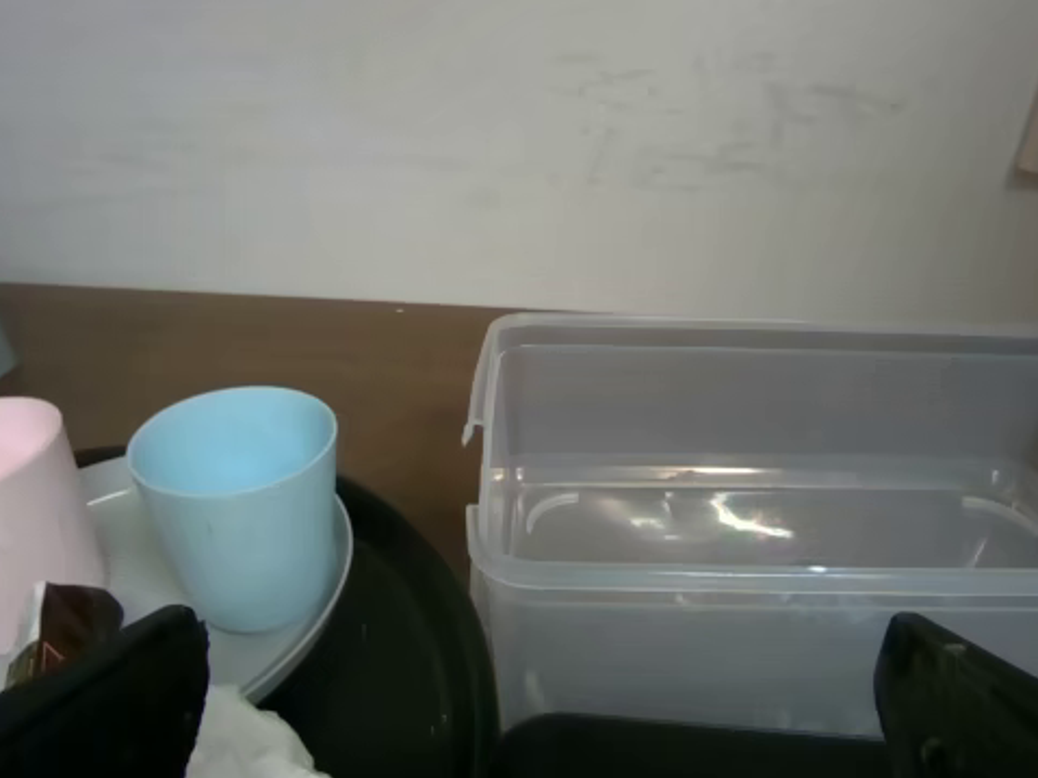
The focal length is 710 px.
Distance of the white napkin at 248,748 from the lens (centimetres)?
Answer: 20.9 cm
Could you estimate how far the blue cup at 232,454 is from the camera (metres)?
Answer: 0.301 m
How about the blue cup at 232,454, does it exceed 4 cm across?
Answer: yes
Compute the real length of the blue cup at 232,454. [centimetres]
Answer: 10.0 cm
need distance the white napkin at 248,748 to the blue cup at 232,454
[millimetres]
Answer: 129 mm
